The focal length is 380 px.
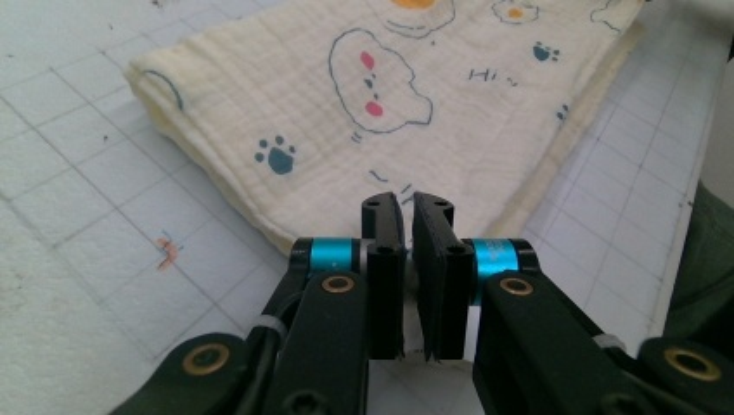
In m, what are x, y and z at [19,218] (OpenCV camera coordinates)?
(-0.108, 0.003, 0.116)

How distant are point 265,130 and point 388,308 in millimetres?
88

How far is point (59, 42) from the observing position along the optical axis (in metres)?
0.158

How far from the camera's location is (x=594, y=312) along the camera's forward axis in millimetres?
138

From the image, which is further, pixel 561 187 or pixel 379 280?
pixel 561 187

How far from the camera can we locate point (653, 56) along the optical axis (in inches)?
10.09

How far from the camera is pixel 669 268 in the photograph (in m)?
0.156

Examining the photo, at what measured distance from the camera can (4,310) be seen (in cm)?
10.2

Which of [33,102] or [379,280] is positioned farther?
[33,102]

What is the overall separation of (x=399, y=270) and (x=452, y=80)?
5.45 inches

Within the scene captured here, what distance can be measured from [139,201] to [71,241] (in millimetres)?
22

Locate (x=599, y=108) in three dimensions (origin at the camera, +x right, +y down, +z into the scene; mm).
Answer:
(131, -56, 210)

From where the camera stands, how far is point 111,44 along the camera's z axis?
0.164 metres

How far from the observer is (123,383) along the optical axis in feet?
0.324

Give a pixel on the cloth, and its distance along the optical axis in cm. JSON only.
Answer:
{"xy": [381, 104], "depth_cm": 16.8}

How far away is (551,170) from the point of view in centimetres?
17.4

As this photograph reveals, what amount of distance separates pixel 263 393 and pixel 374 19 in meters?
0.181
